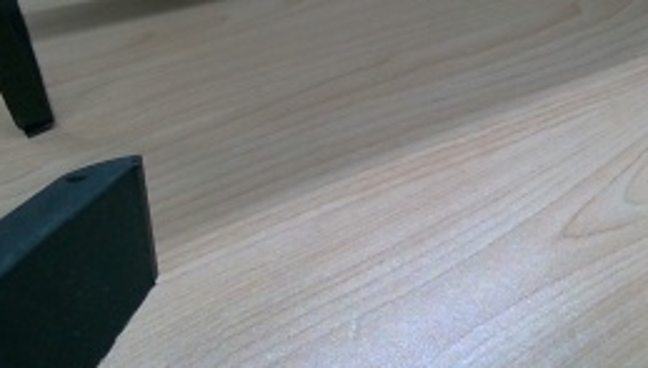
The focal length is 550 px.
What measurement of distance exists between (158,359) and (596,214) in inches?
6.69

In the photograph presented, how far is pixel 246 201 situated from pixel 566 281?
0.126m

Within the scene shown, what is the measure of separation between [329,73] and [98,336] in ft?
0.817

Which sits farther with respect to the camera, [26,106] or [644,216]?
[26,106]

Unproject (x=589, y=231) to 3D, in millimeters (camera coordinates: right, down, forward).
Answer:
(103, 18, 205)

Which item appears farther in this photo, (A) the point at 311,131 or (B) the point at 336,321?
(A) the point at 311,131

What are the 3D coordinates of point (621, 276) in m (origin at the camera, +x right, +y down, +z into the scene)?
(0.106, 0.033, 0.188)

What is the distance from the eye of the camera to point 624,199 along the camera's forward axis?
21.8 centimetres

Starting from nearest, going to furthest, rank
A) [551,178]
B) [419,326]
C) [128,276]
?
[128,276] < [419,326] < [551,178]

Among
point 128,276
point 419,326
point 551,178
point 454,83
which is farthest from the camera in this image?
point 454,83

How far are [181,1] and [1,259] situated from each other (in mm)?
377

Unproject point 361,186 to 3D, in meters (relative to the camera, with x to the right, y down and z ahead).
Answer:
(0.016, 0.001, 0.232)

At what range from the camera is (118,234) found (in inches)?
3.28

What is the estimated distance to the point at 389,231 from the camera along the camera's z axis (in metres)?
0.211

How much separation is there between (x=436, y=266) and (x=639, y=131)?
140 millimetres

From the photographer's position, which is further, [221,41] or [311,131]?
[221,41]

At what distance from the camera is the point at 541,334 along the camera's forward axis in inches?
6.83

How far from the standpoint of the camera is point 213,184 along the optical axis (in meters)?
0.237

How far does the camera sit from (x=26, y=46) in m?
0.269

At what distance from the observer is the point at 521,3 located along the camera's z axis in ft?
1.265

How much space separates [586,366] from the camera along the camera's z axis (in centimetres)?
16.5

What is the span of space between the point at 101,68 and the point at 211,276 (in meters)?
0.186

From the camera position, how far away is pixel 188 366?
0.562ft
